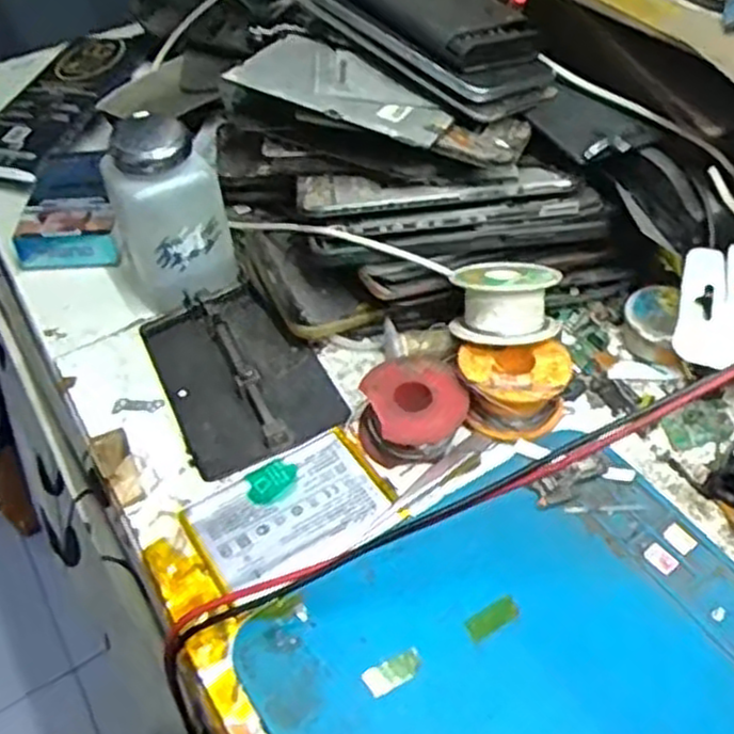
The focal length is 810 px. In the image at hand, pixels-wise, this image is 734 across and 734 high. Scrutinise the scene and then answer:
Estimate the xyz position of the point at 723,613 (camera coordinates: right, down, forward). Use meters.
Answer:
(0.146, 0.101, 0.334)

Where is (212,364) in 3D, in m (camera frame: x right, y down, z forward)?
(-0.083, -0.001, 0.438)

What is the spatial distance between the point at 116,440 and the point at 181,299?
92mm

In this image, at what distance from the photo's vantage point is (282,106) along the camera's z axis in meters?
0.448

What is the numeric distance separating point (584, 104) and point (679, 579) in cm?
26.1

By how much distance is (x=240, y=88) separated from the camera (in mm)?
441

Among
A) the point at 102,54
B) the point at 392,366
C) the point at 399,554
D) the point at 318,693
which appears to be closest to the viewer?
the point at 318,693

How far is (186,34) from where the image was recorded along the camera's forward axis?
58.4cm

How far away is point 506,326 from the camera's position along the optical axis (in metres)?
0.395

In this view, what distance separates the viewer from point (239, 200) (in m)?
0.499

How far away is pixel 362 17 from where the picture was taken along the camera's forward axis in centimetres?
46.0

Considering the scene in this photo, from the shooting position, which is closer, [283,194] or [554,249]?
[554,249]

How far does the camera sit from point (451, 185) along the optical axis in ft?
1.429

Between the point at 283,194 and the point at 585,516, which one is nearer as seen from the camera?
the point at 585,516

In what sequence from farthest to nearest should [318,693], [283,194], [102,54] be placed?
[102,54], [283,194], [318,693]

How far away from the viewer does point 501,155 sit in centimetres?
40.9

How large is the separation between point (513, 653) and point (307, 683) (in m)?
0.083

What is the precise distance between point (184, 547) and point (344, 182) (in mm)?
211

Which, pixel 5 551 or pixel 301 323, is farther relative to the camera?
pixel 5 551

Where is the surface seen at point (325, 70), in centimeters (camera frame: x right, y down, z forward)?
(-2.3, -16.4, 44.6)

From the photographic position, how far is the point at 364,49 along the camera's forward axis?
18.12 inches

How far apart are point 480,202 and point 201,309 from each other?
0.168m

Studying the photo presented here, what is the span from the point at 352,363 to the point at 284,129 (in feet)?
0.473
